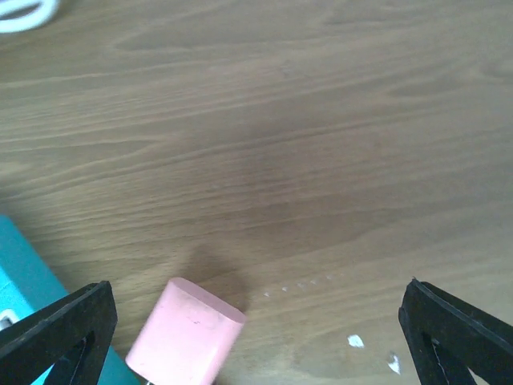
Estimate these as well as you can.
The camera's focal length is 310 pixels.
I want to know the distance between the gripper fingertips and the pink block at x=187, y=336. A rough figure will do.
The fingertips are 65 millimetres from the pink block at x=187, y=336.
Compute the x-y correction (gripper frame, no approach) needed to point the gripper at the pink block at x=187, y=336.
The alignment correction needed for the pink block at x=187, y=336 in the end effector's frame is 32 millimetres left and 49 millimetres down.
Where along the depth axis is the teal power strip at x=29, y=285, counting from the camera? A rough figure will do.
The depth is 155 millimetres.
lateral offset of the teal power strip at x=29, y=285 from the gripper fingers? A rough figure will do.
115 millimetres left to line up with the teal power strip at x=29, y=285.
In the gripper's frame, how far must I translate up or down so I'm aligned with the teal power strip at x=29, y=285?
The up/down move of the end effector in its own frame that lines it up with the teal power strip at x=29, y=285 is 37 millimetres down.
